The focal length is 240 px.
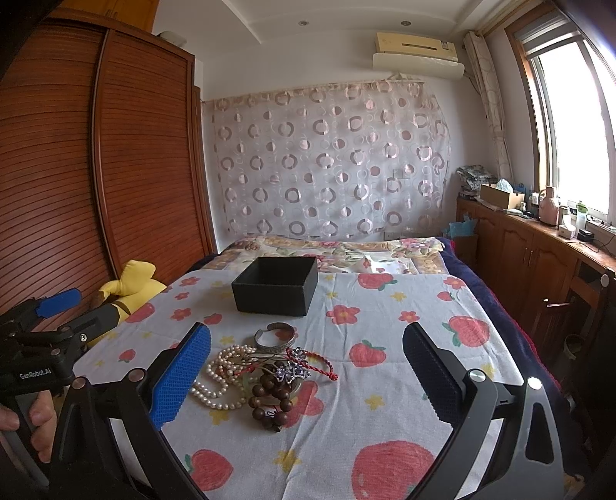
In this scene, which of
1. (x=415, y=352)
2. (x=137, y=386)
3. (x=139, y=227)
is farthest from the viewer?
(x=139, y=227)

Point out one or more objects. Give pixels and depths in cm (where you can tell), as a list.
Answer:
- open black box [275,284]
- red cord [319,363]
- silver bangle [275,335]
- bedsheet [385,404]: 21.2 cm

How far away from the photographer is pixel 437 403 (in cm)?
6.4

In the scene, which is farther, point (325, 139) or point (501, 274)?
point (325, 139)

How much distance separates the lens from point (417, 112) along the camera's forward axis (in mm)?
1687

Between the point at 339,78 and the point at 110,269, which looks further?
the point at 339,78

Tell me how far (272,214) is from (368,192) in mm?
952

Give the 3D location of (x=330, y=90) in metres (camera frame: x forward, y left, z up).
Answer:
(1.756, -0.213, 1.544)

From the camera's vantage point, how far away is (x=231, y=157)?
6.989ft

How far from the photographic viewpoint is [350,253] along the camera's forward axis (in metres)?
1.372

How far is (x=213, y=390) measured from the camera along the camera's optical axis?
0.242m

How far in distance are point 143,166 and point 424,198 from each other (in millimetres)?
2165

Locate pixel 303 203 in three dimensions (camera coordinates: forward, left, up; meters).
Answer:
(2.202, 0.034, 0.531)

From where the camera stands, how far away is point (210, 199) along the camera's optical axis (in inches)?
91.44

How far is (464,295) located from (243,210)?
2.234m

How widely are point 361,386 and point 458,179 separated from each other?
230.6 cm

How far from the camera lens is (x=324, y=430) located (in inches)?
7.50

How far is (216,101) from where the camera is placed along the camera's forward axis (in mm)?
1920
